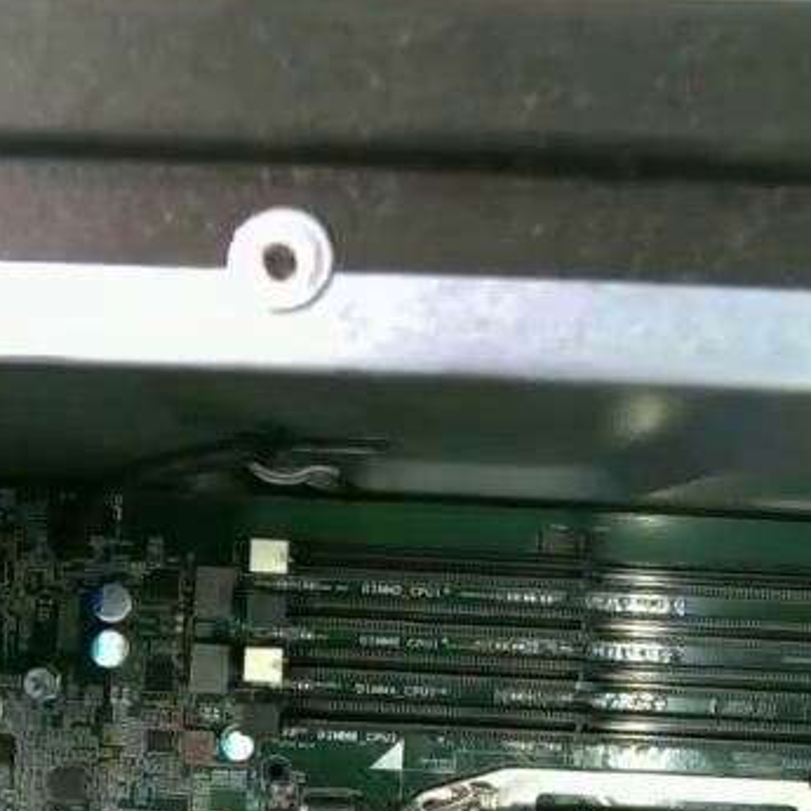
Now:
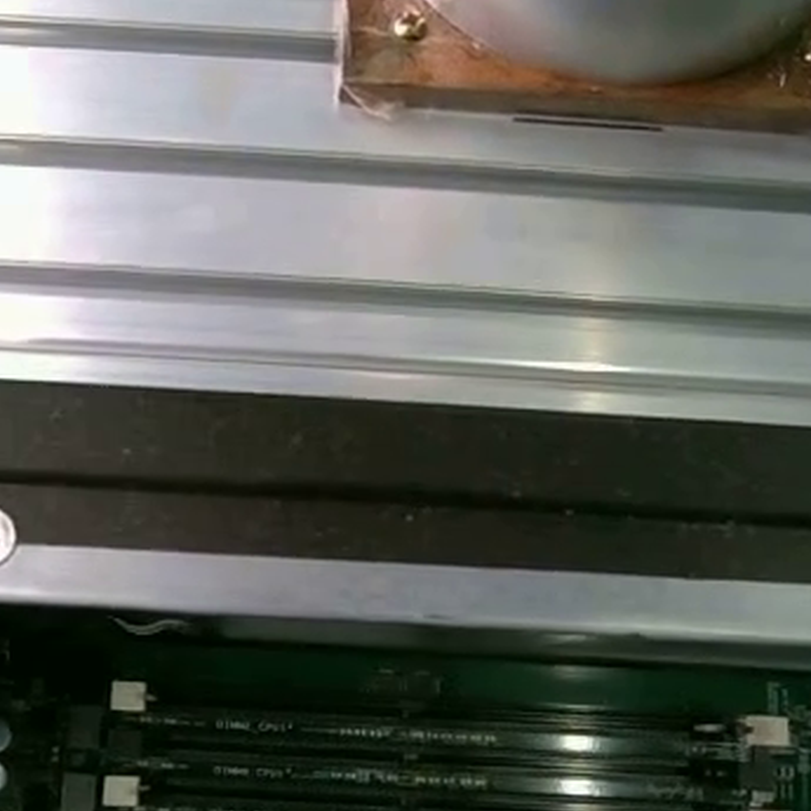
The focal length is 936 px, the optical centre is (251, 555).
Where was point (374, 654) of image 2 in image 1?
[545, 508]
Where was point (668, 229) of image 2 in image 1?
out of view
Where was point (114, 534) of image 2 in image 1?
moved
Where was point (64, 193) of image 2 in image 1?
out of view
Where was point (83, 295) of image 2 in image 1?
hidden
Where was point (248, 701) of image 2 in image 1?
[398, 563]
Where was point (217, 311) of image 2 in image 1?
hidden
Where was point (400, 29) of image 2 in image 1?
out of view
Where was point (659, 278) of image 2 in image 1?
out of view
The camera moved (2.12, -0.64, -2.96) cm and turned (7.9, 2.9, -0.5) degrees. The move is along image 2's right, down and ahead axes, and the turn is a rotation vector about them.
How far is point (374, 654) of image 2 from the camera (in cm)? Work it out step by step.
Match in image 1: (545, 508)
Lens distortion: small
With the camera's turn undone = (545, 508) rotated by (-7.9, -2.9, 0.5) degrees = (494, 639)
Shift in x = 494 - 374 = 120 px
Pixels from centre = 494 - 251 = 243 px
Depth = (focal length * move right - pixels from centre * move ahead) / shift = (936 * 2.12 - 243 * (-2.96)) / 120 = (1984.32 - (-719.28)) / 120 = 2703.6 / 120 = 22.5 cm
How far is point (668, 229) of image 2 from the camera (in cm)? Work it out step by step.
Match in image 1: out of view, so can't triangulate
Depth by eye: about 26.9 cm
